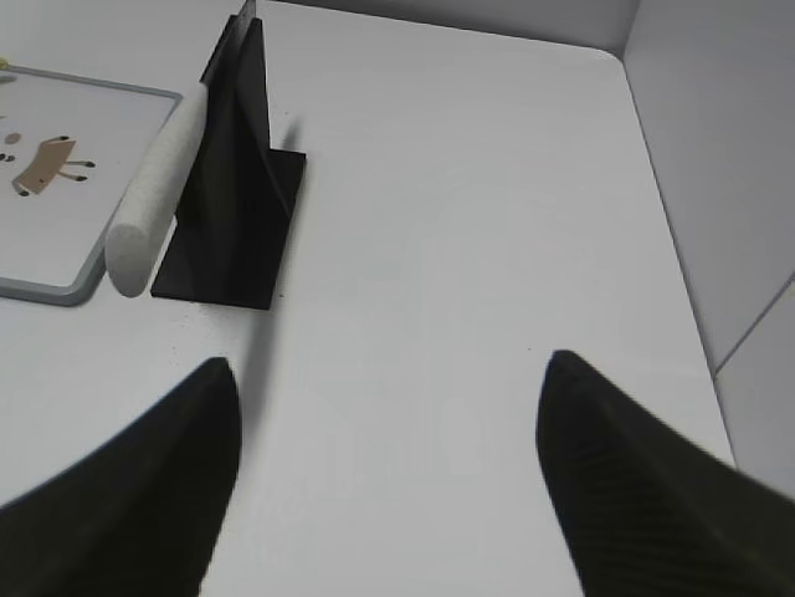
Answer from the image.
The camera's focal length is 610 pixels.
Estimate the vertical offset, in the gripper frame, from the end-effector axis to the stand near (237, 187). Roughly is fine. It's 0.04 metres down in the gripper's frame.
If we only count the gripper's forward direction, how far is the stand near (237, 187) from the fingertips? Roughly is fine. Estimated 0.29 metres.
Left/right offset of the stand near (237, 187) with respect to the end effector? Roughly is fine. Roughly 0.10 metres left for the stand near (237, 187).
